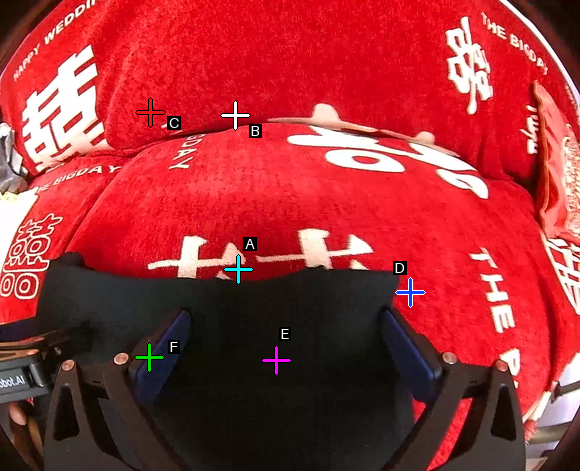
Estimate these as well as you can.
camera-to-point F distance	0.072 metres
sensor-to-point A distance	0.180 metres
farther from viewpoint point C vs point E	point C
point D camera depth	0.165 metres
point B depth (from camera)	0.303 metres
